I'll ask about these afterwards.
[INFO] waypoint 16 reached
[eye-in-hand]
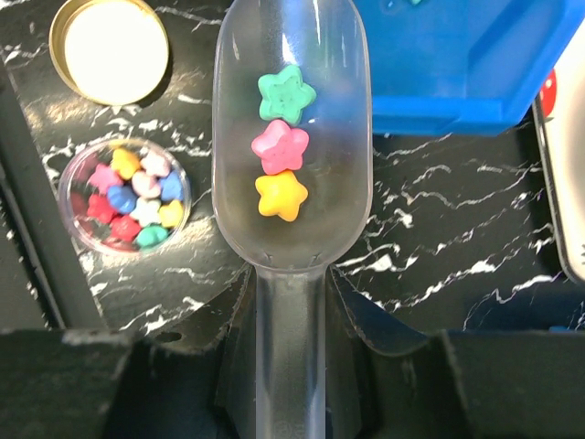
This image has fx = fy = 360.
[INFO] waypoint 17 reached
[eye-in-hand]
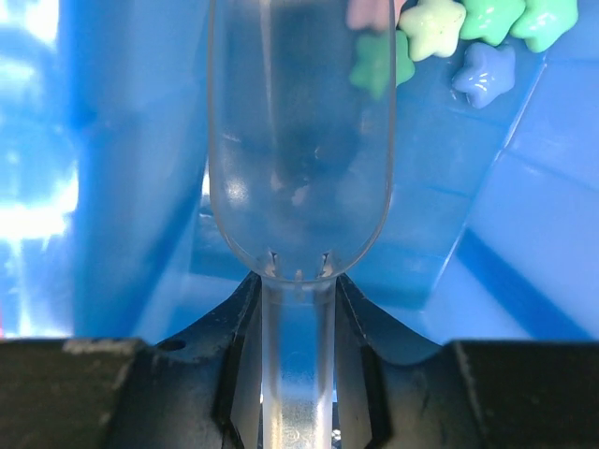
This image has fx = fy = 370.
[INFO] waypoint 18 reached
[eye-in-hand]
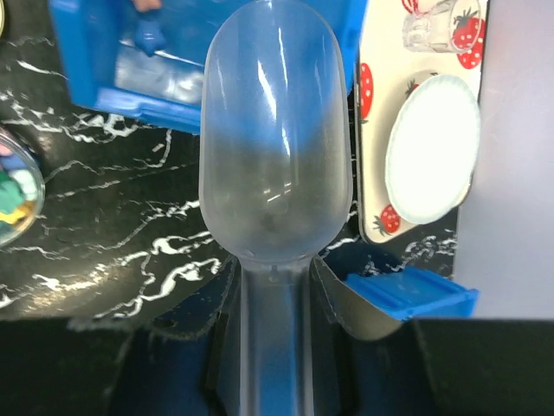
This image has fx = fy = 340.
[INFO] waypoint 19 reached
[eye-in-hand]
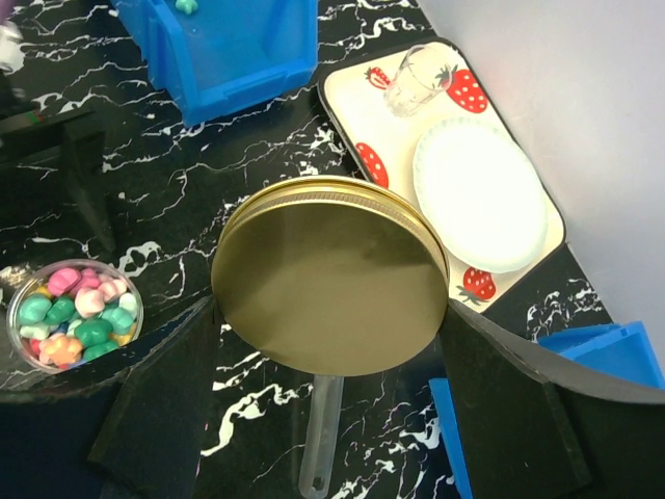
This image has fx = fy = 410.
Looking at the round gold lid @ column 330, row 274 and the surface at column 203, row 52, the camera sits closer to the round gold lid @ column 330, row 274.
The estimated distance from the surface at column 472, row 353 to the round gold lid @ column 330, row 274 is 4.8 centimeters.
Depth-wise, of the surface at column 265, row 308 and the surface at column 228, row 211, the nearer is the surface at column 265, row 308.
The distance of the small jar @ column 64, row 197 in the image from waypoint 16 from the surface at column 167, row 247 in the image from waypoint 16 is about 8.6 centimeters.
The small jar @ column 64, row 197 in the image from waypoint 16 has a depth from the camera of 25.7 centimeters.
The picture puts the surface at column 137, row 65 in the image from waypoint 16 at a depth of 28.7 centimeters.
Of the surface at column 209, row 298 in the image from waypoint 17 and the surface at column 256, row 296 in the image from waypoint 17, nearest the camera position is the surface at column 256, row 296 in the image from waypoint 17.
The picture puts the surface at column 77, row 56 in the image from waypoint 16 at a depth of 28.0 centimeters.
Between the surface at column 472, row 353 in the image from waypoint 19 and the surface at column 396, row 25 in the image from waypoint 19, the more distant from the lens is the surface at column 396, row 25 in the image from waypoint 19.
